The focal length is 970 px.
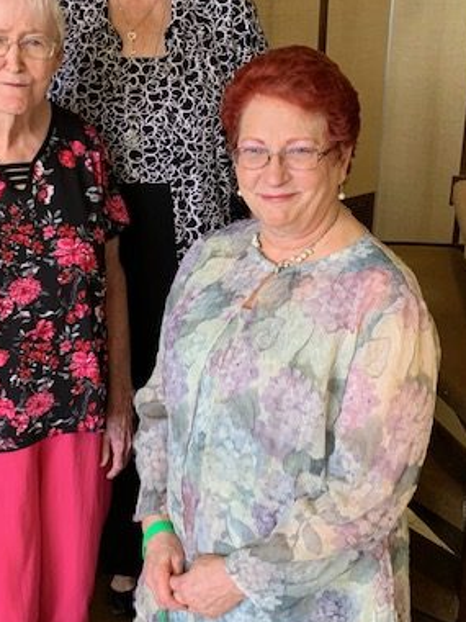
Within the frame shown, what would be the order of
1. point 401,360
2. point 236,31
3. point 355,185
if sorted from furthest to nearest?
point 355,185 → point 236,31 → point 401,360

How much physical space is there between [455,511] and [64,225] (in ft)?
3.65

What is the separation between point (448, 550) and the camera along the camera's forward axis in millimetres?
2306

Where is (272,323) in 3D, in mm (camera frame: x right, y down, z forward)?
(57, 18, 1409)

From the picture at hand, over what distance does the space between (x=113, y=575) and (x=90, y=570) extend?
667 mm

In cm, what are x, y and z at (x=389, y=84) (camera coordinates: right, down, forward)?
(60, -86, 370)

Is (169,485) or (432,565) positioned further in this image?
(432,565)

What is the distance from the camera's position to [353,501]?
1.37 metres

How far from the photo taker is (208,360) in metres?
1.46

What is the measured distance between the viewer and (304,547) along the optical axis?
137 centimetres

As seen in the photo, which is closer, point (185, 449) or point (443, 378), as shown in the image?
point (185, 449)

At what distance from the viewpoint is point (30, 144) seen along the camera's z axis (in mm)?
1594

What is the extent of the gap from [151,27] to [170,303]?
0.60 meters

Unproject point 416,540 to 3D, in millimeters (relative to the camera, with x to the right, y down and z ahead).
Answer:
(401, 503, 2141)

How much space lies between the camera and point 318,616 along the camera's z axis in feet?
4.81

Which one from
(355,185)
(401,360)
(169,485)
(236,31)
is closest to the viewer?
(401,360)

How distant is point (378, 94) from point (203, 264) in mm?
2330

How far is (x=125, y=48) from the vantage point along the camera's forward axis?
1841mm

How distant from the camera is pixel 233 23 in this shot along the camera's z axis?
189cm

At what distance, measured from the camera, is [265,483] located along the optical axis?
1.42 metres

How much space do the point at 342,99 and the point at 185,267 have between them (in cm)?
40

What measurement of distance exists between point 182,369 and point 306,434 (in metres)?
0.24

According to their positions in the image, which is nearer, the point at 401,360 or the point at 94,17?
the point at 401,360
